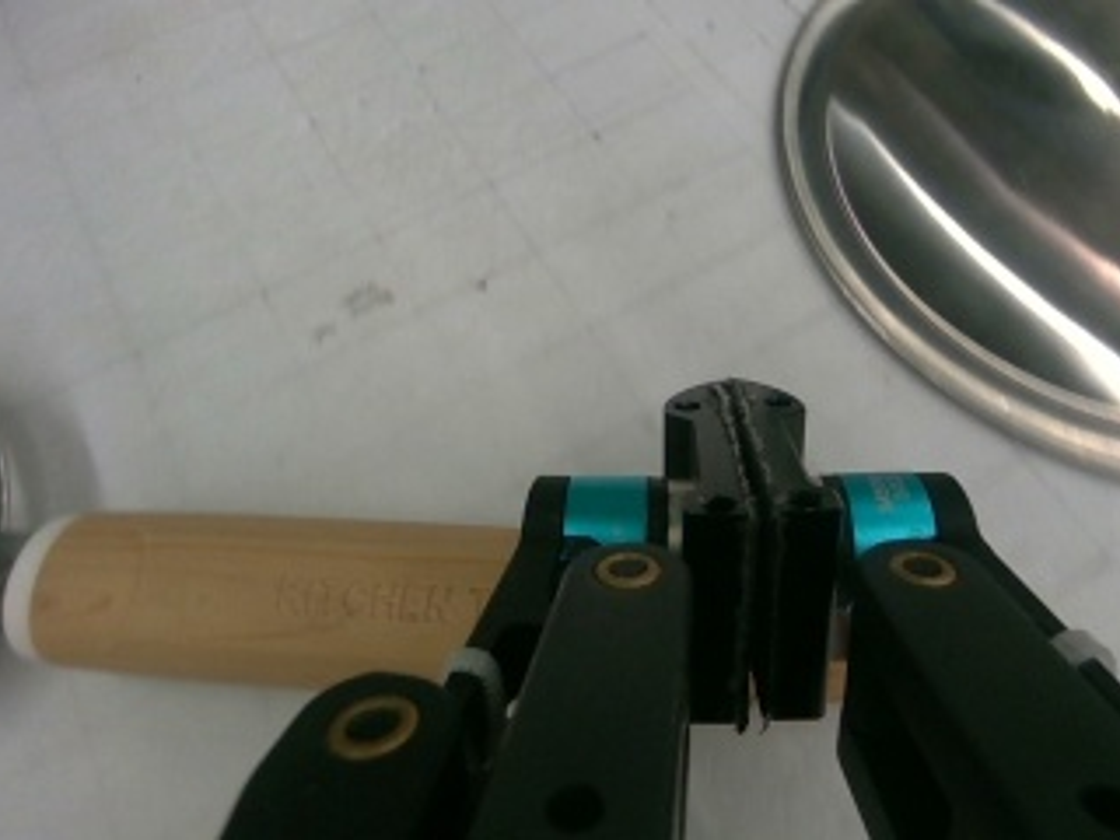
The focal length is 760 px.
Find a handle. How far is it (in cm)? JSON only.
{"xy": [288, 603], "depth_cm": 10.0}
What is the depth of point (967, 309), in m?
0.13
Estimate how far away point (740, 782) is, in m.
0.10
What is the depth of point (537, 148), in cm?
15.2
